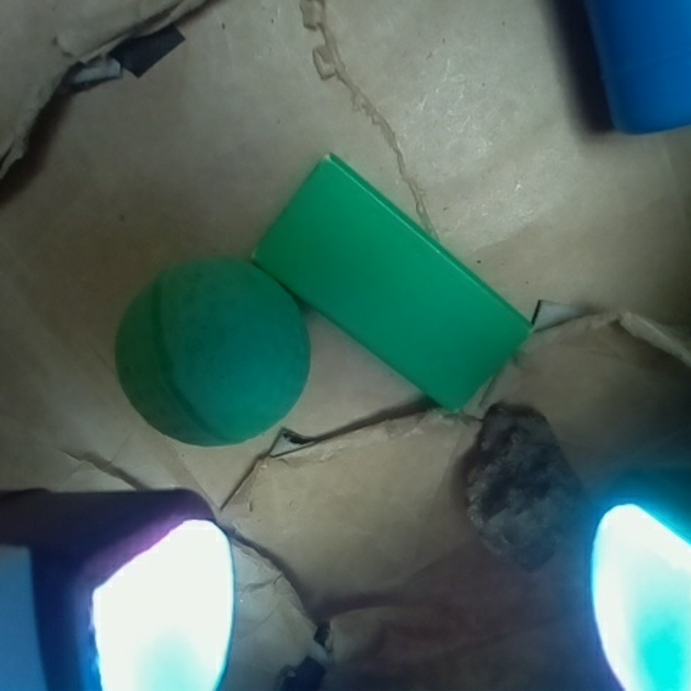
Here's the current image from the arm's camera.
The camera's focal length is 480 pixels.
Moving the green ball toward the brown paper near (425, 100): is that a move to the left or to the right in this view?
right
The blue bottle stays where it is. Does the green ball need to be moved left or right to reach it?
right
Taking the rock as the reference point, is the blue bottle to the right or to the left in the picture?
right
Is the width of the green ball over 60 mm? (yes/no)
no
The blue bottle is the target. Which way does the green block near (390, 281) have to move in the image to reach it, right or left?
right
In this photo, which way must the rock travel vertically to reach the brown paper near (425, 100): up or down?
up
